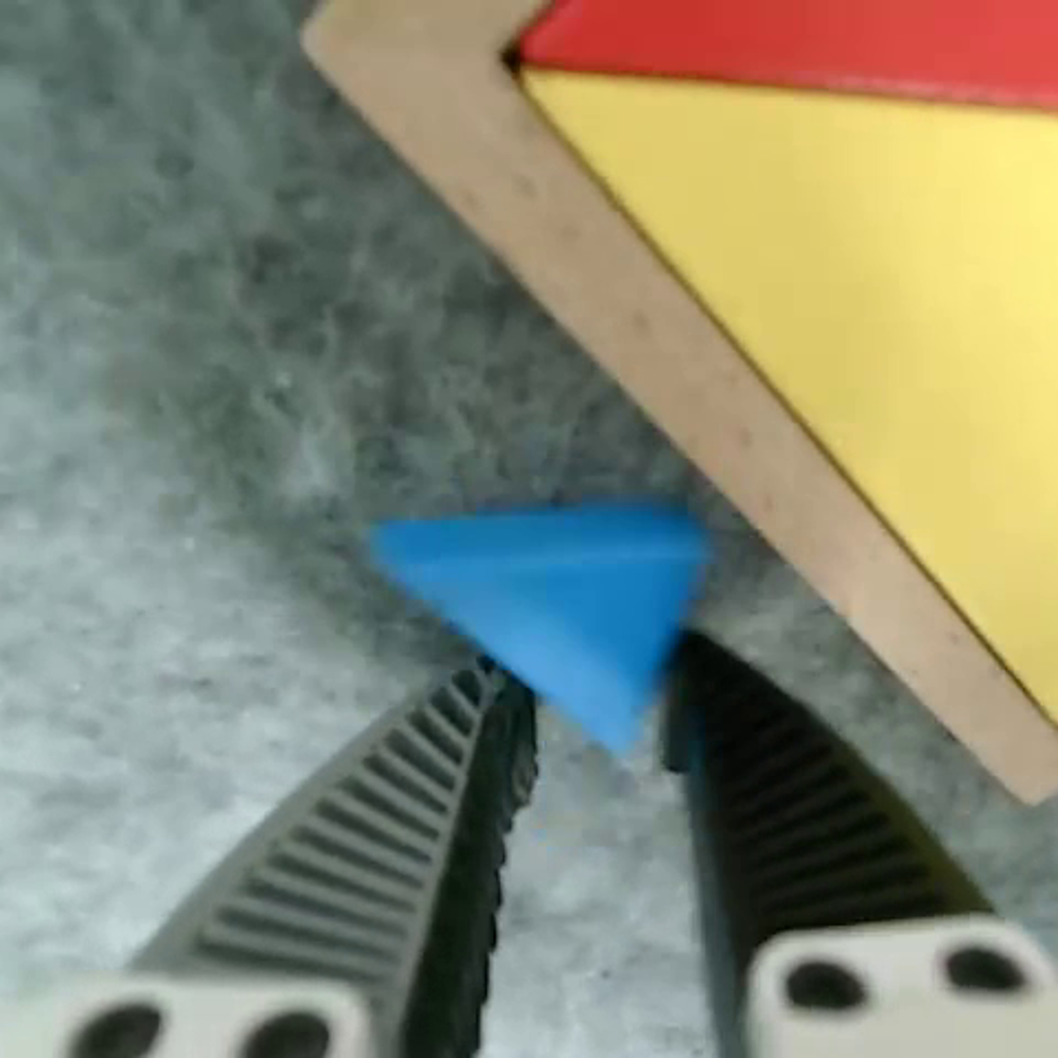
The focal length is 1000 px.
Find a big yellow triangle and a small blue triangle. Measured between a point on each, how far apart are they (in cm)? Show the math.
Big yellow triangle: pixel (940, 309), depth ≈ 10.2 cm
Small blue triangle: pixel (547, 598), depth ≈ 11.6 cm
Gap in the image plane ≈ 5.1 cm
Depth gap = 11.6 - 10.2 = 1.4 cm
Distance = sqrt(gap in the image plane^2 + depth gap^2) = sqrt(5.1^2 + 1.4^2) = 5.3 cm
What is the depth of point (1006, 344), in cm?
10.5
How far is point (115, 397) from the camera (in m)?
0.11
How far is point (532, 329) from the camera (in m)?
0.11
